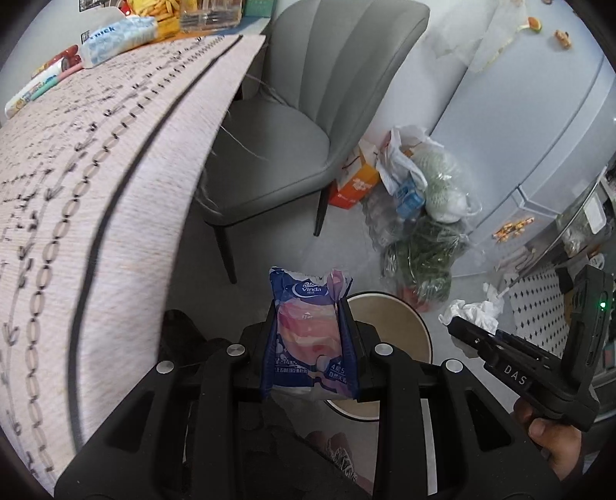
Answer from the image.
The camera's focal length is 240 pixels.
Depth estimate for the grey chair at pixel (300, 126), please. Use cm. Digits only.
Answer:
61.6
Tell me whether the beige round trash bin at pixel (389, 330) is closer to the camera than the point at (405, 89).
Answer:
yes
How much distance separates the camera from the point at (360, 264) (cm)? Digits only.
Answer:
95.5
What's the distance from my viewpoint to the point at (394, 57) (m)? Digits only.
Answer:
0.313
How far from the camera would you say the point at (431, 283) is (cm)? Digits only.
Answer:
76.7
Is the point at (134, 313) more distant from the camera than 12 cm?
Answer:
no
